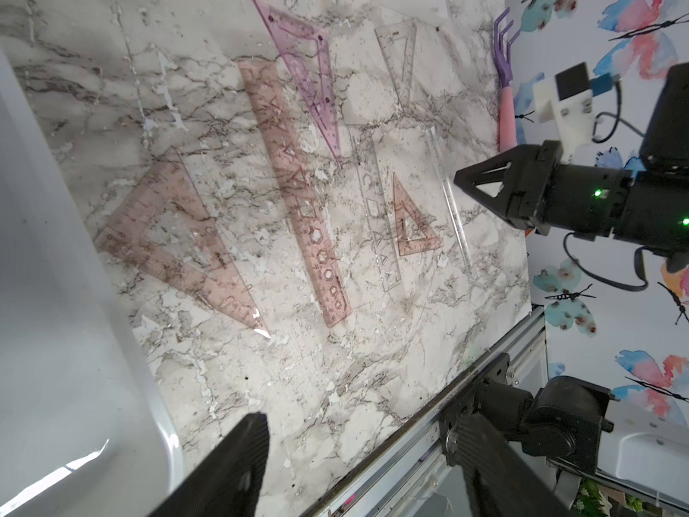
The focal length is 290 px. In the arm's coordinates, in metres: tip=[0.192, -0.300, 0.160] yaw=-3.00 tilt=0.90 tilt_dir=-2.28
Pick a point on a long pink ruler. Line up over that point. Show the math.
Long pink ruler: pixel (259, 72)
Spot straight below the gripper: (217, 354)
Error right in the picture ~ 0.022 m
Error up in the picture ~ 0.199 m
Picture right, in the arm's axes = (cos(yaw), sin(yaw)) = (cos(-3.00), sin(-3.00)) = (-0.990, -0.141)
Picture up, in the arm's axes = (-sin(yaw), cos(yaw)) = (0.141, -0.990)
Move = error right * picture right + error up * picture up = 0.022 * (-0.990, -0.141) + 0.199 * (0.141, -0.990) = (0.006, -0.200) m
Target = tip + move = (0.192, -0.300) + (0.006, -0.200) = (0.198, -0.500) m
Distance to move = sqrt(0.006**2 + (-0.200)**2) = 0.200 m
Already lined up (within 0.02 m)? 0.200 >= 0.02, so no
